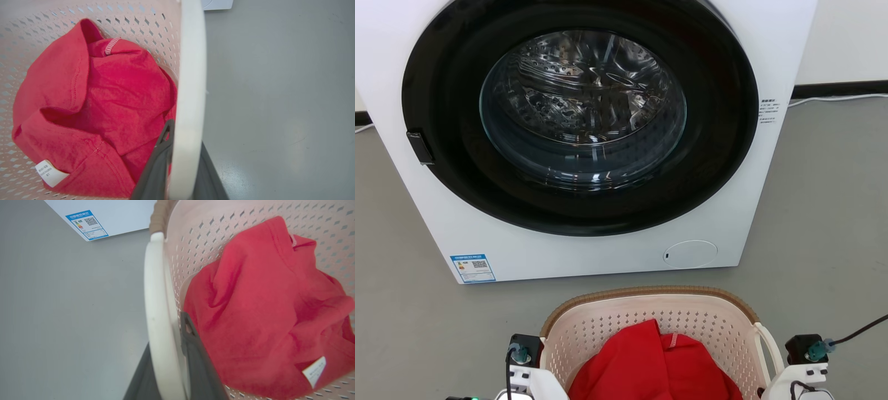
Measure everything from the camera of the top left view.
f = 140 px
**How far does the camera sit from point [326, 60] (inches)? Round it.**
approx. 13 inches

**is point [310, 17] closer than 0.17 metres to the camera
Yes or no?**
no

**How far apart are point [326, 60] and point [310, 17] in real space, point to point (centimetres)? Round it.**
approx. 15 centimetres

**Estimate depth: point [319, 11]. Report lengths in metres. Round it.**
approx. 0.37 metres

